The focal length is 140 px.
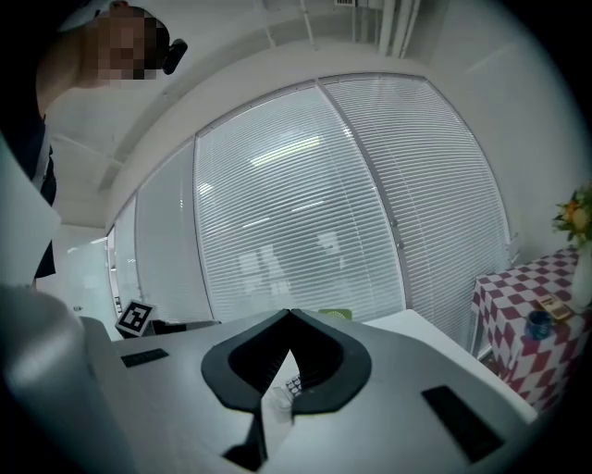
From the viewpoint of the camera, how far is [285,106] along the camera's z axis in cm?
72.5

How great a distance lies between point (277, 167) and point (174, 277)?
101.5cm

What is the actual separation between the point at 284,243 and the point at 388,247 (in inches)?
19.18

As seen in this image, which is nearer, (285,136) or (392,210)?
(392,210)

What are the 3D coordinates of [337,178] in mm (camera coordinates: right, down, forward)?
(202, -281, 634)

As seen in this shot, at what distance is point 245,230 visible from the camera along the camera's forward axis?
2.320ft

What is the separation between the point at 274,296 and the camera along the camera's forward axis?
0.65 m

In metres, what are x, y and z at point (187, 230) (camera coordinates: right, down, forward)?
(-0.716, -0.041, 0.792)

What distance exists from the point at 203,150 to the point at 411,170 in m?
1.34

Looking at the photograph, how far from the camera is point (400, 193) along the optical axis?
0.56 meters

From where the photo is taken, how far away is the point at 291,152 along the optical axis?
68.9cm

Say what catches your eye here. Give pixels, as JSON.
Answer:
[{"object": "calculator", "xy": [291, 384]}]

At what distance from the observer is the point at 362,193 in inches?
23.87

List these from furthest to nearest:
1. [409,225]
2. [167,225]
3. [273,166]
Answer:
1. [167,225]
2. [273,166]
3. [409,225]

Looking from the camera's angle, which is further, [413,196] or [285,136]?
[285,136]

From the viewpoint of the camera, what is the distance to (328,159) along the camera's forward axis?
64.7cm

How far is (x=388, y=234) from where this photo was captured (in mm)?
571

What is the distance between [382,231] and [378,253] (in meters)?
0.10
